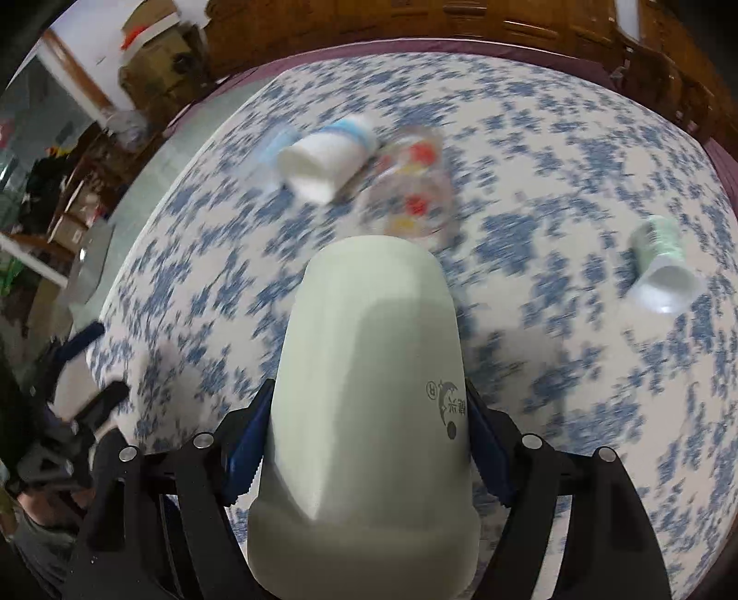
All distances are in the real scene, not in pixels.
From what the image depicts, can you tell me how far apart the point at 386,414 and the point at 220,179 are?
0.42 metres

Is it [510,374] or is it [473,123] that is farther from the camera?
[473,123]

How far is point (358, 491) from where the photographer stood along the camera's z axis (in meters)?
0.07

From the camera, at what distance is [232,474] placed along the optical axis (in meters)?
0.07

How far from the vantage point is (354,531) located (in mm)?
63

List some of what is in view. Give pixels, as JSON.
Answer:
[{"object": "small green cup", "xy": [662, 263]}]

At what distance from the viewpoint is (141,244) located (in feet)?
1.19

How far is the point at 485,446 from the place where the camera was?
0.08 meters

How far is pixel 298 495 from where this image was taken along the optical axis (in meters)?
0.07

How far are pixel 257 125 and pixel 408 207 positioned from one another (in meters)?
0.36

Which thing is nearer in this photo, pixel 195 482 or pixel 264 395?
pixel 195 482

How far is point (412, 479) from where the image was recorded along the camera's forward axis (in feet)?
0.24

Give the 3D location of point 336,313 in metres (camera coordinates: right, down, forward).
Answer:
(-0.011, 0.001, 0.102)

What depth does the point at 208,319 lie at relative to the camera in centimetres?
25.0

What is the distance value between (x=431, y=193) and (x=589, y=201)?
171mm

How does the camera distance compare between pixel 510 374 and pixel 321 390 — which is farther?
pixel 510 374

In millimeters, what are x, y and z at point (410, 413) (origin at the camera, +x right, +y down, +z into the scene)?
(13, 32, 84)

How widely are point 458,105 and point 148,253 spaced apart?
1.623ft
